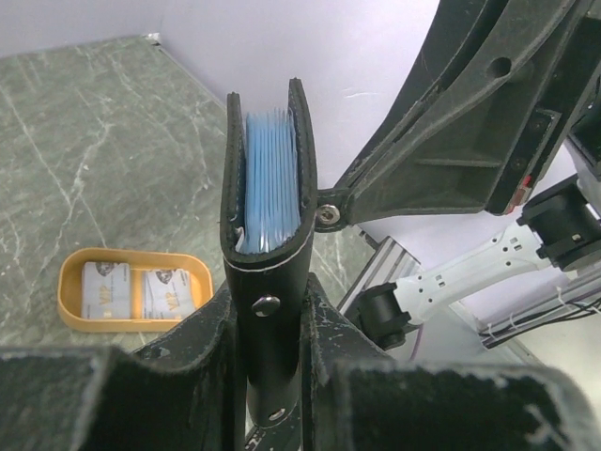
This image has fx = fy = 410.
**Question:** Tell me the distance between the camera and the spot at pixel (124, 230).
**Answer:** 60.5 centimetres.

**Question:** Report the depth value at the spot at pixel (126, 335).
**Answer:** 51.8 centimetres.

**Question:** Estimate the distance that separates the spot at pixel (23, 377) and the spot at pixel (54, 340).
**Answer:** 53.7 centimetres.

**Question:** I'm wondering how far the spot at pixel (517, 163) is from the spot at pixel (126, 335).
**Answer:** 49.7 centimetres.

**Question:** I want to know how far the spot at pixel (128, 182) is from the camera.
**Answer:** 65.5 centimetres.

